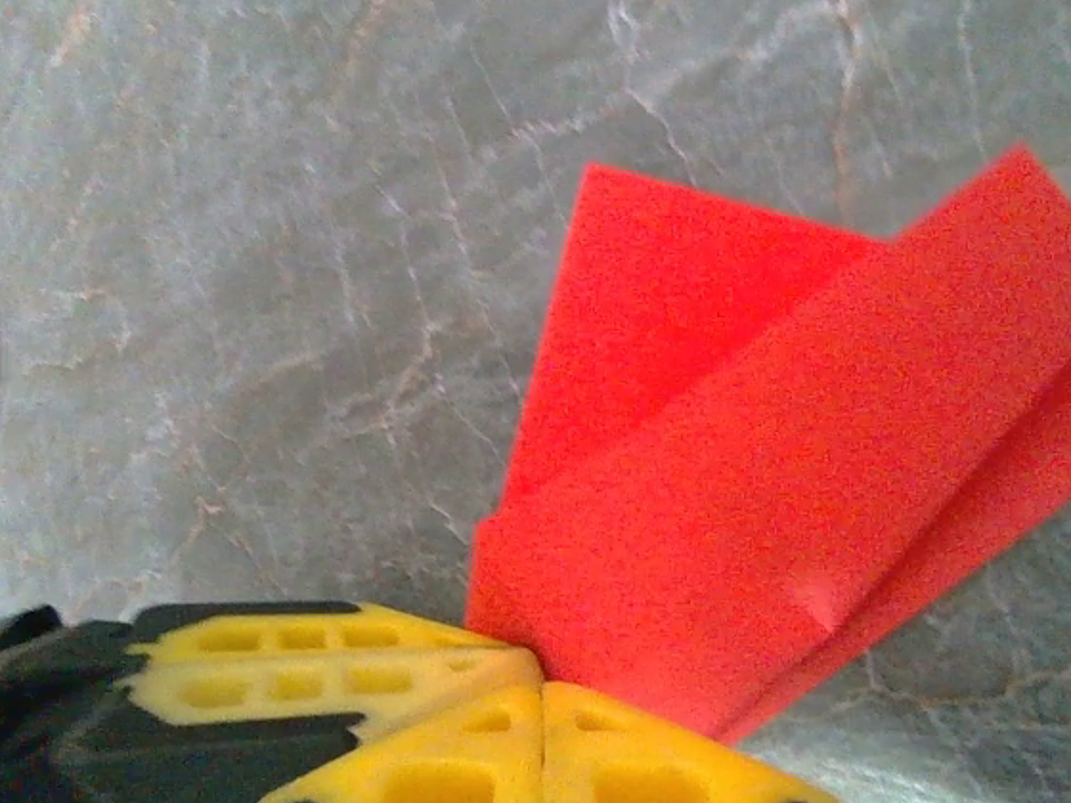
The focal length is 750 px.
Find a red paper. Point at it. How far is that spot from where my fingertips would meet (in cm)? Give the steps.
Where the fingertips would meet: at (551, 720), depth ≈ 9.3 cm
Red paper: at (687, 561), depth ≈ 10.9 cm
Forward = object depth - fingertip depth = 10.9 - 9.3 = 1.6 cm
Right of the fingertips ≈ 2.0 cm
Down from the fingertips ≈ -1.7 cm
Distance = √(forward² + right² + down²) = √(1.6² + 2.0² + (-1.7)²) = 3.1 cm
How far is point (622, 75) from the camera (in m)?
0.114
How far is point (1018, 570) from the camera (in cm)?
8.6
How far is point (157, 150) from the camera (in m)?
0.209
